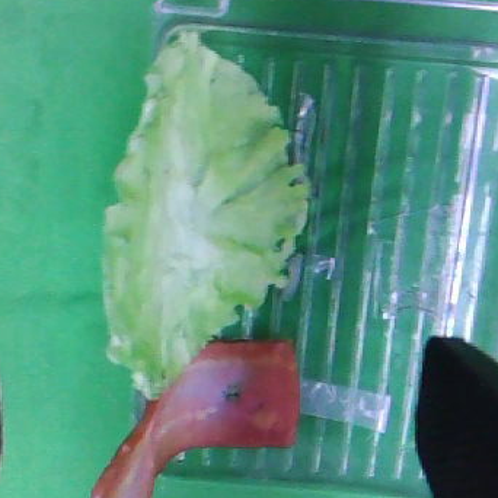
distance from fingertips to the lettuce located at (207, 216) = 5 inches.
